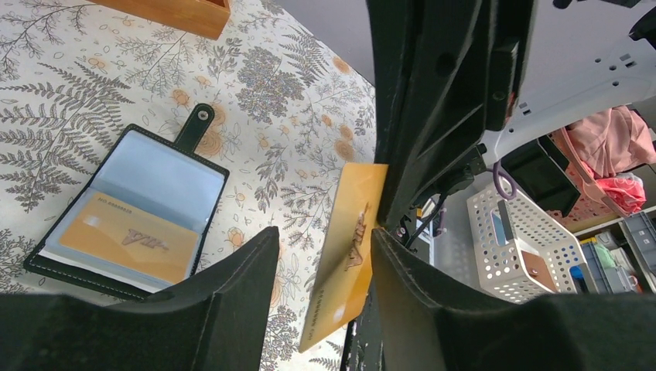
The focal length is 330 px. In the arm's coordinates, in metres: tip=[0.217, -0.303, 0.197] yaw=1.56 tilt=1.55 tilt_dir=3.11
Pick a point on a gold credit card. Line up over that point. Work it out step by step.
Gold credit card: pixel (114, 232)
Spot straight below the gripper: (324, 230)
Gap right in the picture ≈ -0.081 m
Gap up in the picture ≈ 0.052 m
Picture right, in the arm's axes = (cos(yaw), sin(yaw)) = (cos(1.56), sin(1.56)) = (0.011, 1.000)
Picture up, in the arm's axes = (-sin(yaw), cos(yaw)) = (-1.000, 0.011)
Move = gap right * picture right + gap up * picture up = -0.081 * (0.011, 1.000) + 0.052 * (-1.000, 0.011) = (-0.053, -0.080) m
Goal = tip + move = (0.217, -0.303) + (-0.053, -0.080) = (0.164, -0.383) m
Distance to move = sqrt((-0.053)^2 + (-0.080)^2) = 0.096 m
Lined up before moving (within 0.02 m)? 0.096 >= 0.02, so no
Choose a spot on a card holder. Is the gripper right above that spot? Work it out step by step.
Card holder: pixel (155, 185)
Spot straight below the gripper: (324, 230)
Gap right in the picture ≈ -0.067 m
Gap up in the picture ≈ 0.107 m
Picture right, in the arm's axes = (cos(yaw), sin(yaw)) = (cos(1.56), sin(1.56)) = (0.011, 1.000)
Picture up, in the arm's axes = (-sin(yaw), cos(yaw)) = (-1.000, 0.011)
Move = gap right * picture right + gap up * picture up = -0.067 * (0.011, 1.000) + 0.107 * (-1.000, 0.011) = (-0.108, -0.066) m
Goal = tip + move = (0.217, -0.303) + (-0.108, -0.066) = (0.109, -0.369) m
Distance to move = sqrt((-0.108)^2 + (-0.066)^2) = 0.127 m
Lined up (within 0.02 m)? 0.127 >= 0.02, so no
